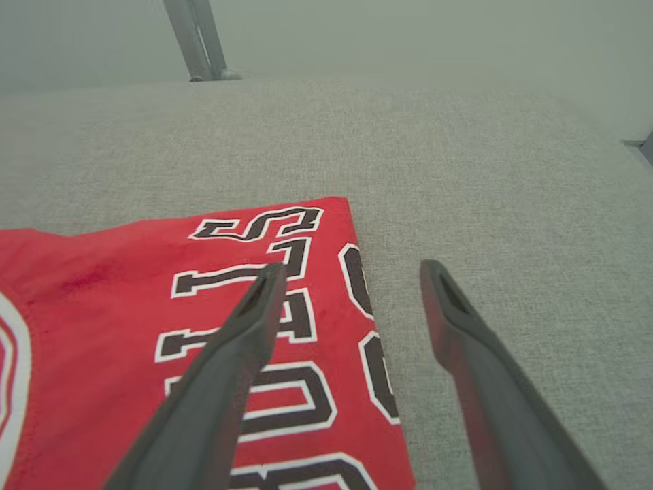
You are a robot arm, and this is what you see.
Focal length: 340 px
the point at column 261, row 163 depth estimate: 0.250 m
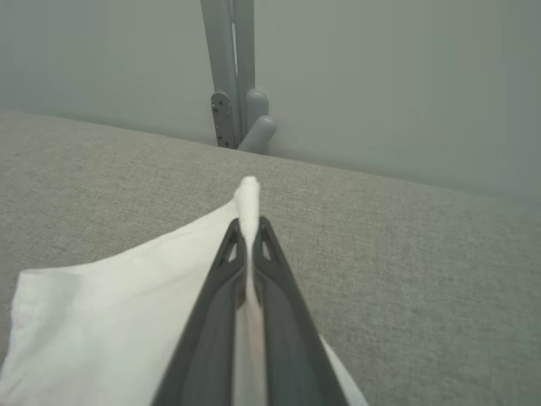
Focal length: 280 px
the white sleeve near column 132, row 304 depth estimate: 0.127 m
